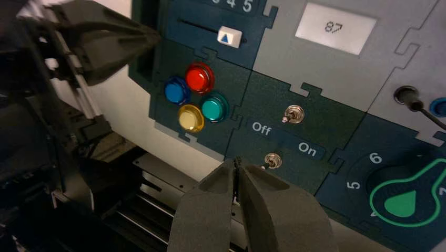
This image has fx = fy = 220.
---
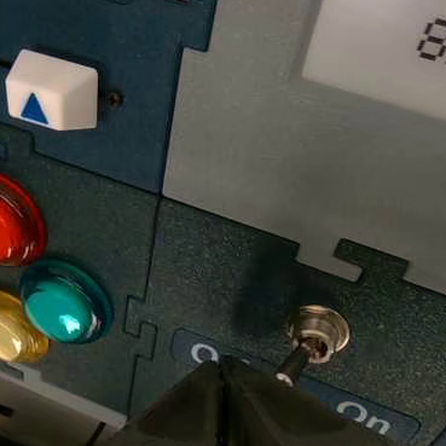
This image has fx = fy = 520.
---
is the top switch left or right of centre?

Left

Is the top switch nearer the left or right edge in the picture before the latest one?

Right

